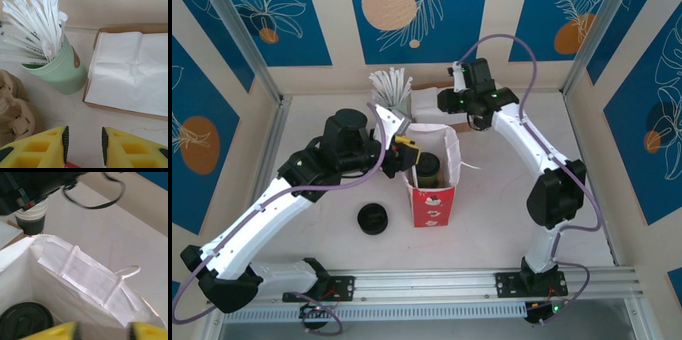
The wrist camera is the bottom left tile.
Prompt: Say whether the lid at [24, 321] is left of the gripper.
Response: Yes

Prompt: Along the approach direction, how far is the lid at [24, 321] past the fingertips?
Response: Around 162 millimetres forward.

